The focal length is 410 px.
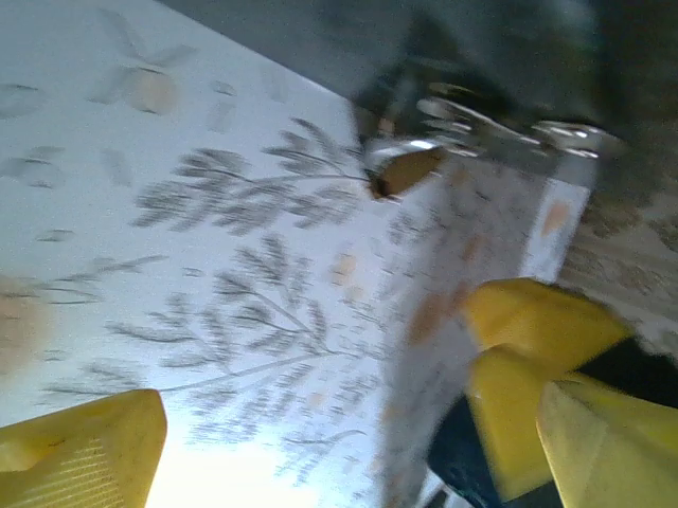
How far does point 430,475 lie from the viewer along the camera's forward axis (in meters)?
0.423

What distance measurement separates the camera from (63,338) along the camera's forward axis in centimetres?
9.7

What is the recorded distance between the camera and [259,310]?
0.472 feet

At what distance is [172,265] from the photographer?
112 millimetres

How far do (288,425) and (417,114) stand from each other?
0.466 feet

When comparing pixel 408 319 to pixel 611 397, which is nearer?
pixel 611 397

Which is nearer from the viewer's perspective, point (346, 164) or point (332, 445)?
point (346, 164)

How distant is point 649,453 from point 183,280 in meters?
0.109

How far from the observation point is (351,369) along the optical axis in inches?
8.25

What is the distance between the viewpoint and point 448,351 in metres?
0.314

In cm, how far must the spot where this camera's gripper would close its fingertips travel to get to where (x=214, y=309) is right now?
5.7

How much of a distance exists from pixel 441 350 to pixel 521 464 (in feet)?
0.613

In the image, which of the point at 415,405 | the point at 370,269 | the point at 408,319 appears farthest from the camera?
the point at 415,405

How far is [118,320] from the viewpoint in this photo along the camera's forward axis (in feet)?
0.347

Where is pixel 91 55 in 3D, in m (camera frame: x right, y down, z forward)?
(-0.050, -0.040, 0.081)

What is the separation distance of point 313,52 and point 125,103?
0.046 m

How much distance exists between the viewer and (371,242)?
18.1 centimetres

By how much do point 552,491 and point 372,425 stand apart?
157 millimetres

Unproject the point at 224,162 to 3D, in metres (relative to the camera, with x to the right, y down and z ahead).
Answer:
(-0.032, -0.025, 0.112)

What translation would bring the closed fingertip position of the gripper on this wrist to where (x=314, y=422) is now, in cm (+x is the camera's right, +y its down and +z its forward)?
(-1.6, 4.8, 10.7)

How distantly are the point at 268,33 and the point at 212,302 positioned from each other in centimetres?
7.7

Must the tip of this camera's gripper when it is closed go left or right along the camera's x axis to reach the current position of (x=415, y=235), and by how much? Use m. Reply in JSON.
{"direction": "right", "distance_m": 0.035}

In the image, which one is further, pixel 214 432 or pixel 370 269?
pixel 370 269

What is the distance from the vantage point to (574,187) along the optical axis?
0.429 metres

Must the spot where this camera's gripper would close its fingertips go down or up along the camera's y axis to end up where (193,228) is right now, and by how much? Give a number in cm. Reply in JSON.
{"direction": "up", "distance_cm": 4.2}

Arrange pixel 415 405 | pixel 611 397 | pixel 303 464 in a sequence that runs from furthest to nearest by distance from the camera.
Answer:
pixel 415 405 → pixel 303 464 → pixel 611 397

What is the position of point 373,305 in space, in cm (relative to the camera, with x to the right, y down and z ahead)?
(1.5, 2.5, 20.2)
